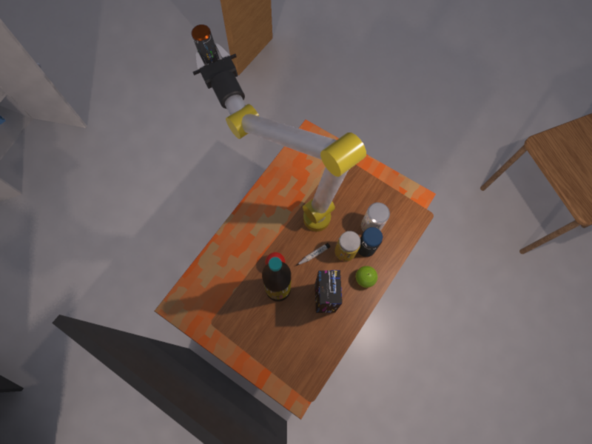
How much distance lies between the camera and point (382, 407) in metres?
1.759

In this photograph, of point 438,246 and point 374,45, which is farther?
point 374,45

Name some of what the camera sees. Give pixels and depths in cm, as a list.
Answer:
- jar (347, 246): 114.3 cm
- marker (314, 253): 123.2 cm
- can (205, 44): 109.6 cm

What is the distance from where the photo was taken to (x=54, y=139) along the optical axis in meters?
2.208

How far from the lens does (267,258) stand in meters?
1.194

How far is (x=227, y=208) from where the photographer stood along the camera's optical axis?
208.2 centimetres

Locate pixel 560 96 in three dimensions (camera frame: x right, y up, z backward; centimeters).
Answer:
(157.1, 74.5, -237.6)

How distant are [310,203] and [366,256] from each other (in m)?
0.245

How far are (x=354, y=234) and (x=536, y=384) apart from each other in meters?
1.321

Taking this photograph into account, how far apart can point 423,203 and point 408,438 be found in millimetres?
1070

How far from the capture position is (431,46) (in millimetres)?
2493

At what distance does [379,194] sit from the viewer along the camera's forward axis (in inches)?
52.23

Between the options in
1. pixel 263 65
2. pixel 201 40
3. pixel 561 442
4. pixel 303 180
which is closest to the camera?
pixel 201 40

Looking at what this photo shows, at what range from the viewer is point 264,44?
8.005ft

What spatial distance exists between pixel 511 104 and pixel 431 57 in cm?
55.5

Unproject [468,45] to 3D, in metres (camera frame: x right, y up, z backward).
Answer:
(1.081, 1.104, -2.503)

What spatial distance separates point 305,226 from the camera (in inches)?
50.22

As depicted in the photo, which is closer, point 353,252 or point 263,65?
point 353,252
